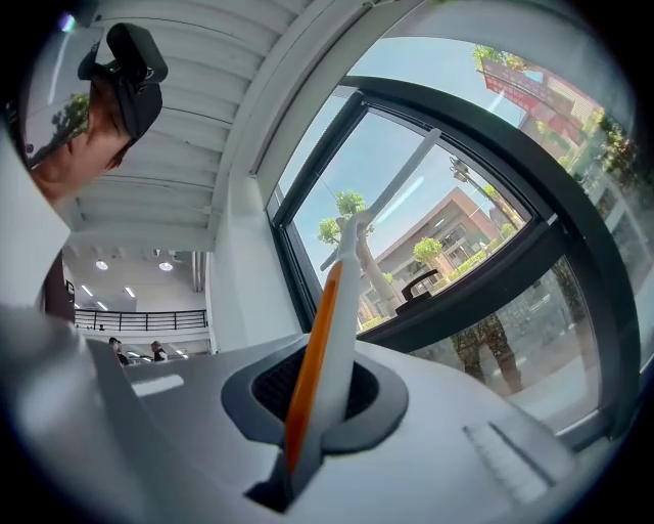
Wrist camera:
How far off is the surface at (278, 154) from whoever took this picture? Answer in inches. approximately 35.2 in
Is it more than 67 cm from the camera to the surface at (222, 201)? yes
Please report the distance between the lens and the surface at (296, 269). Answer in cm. approximately 79.7 cm
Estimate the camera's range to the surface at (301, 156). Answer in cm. approximately 82.5 cm
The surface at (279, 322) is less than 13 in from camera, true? no
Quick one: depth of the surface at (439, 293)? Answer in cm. approximately 34.5 cm
